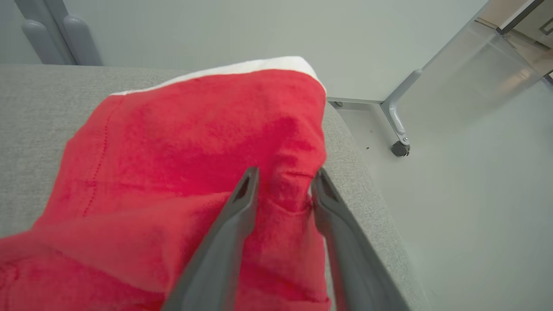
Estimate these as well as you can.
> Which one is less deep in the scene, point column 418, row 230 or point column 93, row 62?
point column 93, row 62
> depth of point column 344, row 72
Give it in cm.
around 64.2 cm
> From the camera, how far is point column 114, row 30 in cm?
around 41.8 cm
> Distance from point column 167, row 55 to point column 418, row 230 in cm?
around 83.3 cm
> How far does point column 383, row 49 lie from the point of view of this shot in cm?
around 58.6 cm
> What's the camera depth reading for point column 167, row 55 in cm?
around 48.9 cm
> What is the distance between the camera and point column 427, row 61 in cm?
around 65.4 cm
